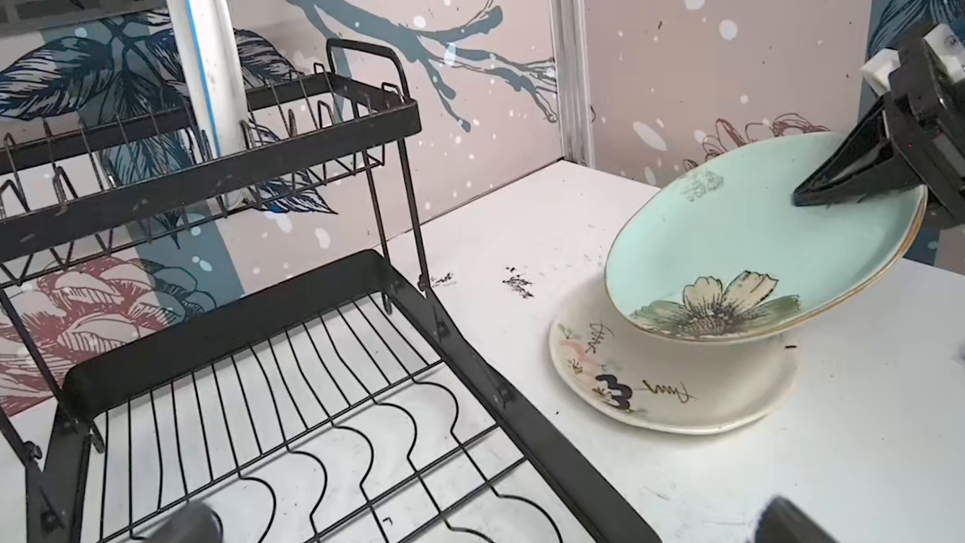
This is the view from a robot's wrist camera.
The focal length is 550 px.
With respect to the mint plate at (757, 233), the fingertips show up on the left side of the frame.
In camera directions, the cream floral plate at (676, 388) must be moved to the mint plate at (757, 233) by 4.2 centimeters to the right, 11.6 centimeters up and 4.4 centimeters back.
